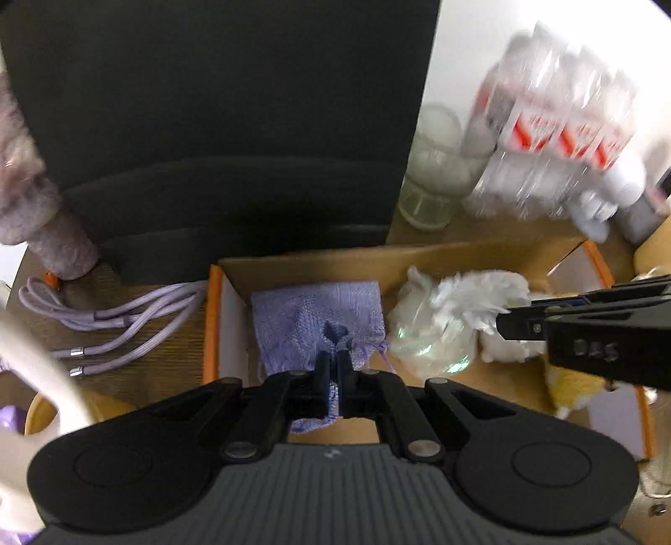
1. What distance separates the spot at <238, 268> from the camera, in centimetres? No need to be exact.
21 centimetres
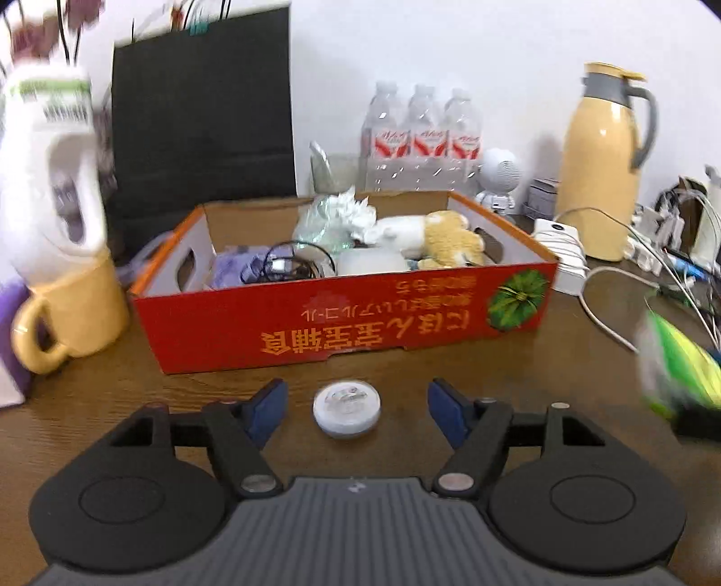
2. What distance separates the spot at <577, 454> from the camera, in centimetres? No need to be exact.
6 centimetres
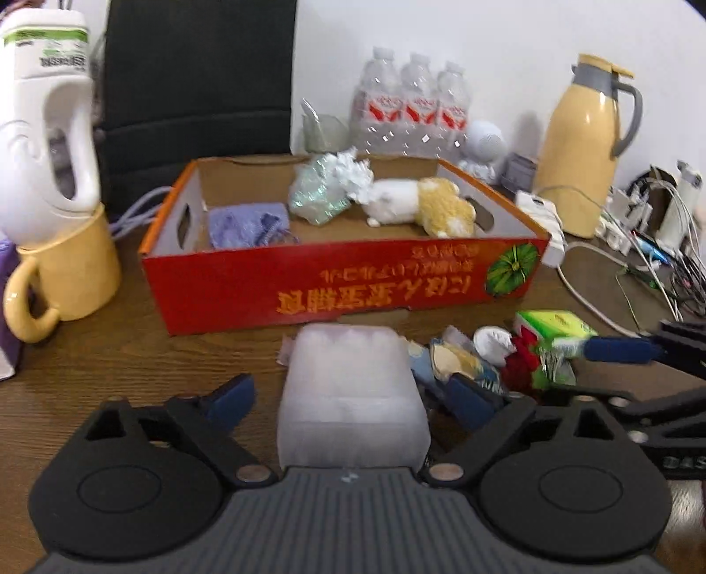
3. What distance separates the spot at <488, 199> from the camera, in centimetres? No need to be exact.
34 centimetres
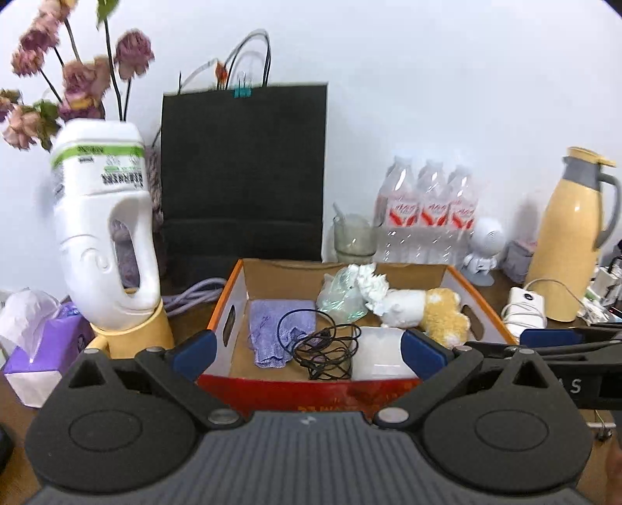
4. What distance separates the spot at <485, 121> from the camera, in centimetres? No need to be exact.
45 centimetres
